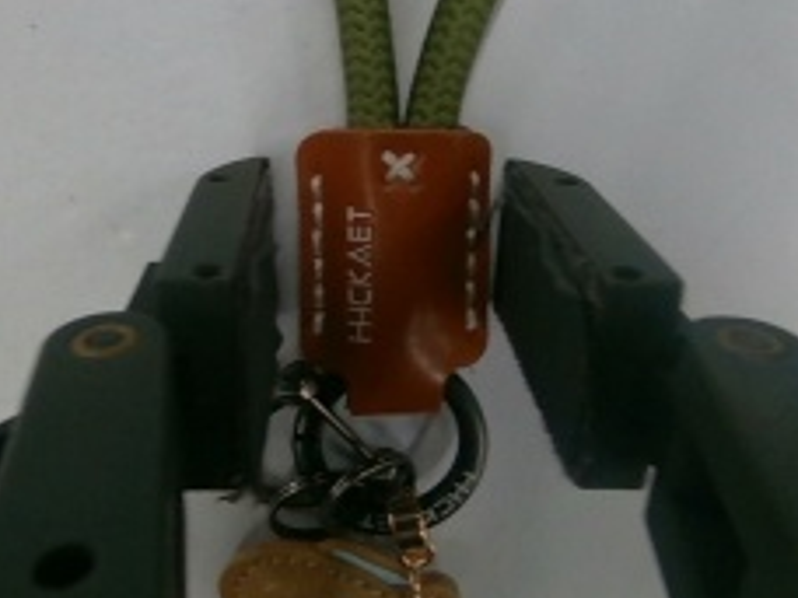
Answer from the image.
To grasp the tag @ (x=393, y=183), what opening width is needed?
I'd estimate 2.4 cm.
So how far away from us is the tag @ (x=393, y=183) in this picture?
About 9.9 cm from the camera.
How long is the tag @ (x=393, y=183) please?
Approximately 3.9 cm.
